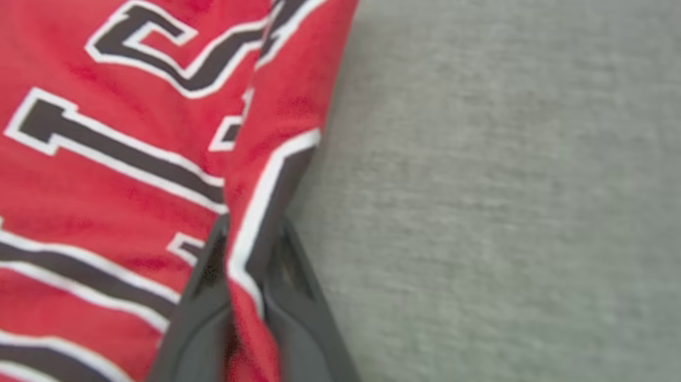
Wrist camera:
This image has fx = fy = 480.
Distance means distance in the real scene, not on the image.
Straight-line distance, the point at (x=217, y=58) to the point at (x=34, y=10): 0.051m.
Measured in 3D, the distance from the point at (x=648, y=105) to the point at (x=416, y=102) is 0.047m.
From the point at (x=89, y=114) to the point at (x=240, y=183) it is 0.042m.
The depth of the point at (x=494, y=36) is 0.125m.
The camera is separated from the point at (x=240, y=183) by 0.084m.
